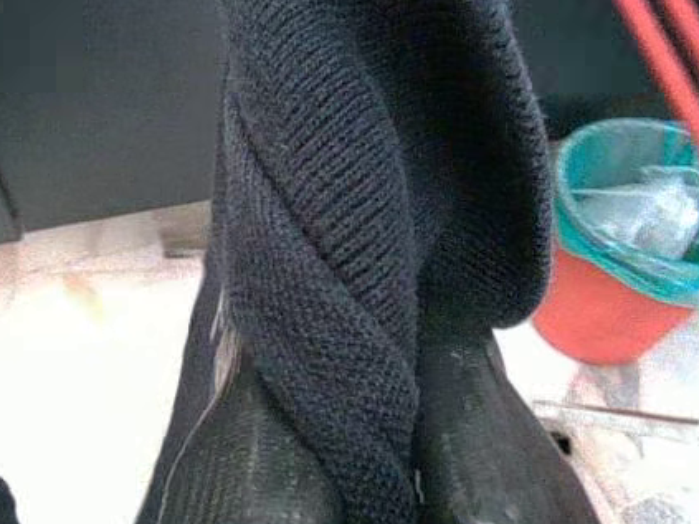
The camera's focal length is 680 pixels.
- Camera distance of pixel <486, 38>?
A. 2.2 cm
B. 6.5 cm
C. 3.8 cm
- B
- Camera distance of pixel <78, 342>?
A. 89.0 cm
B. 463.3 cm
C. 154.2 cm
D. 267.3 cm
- A
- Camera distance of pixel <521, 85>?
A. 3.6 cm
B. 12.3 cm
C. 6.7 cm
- C
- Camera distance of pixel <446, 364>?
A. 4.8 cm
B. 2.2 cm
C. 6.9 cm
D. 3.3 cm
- C
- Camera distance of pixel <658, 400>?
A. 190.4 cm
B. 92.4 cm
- B
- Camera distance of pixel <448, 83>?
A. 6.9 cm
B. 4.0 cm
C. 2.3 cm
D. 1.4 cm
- A
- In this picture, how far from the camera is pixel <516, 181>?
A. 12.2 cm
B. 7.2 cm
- B
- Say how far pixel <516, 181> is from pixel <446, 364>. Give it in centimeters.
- 2.1 cm.
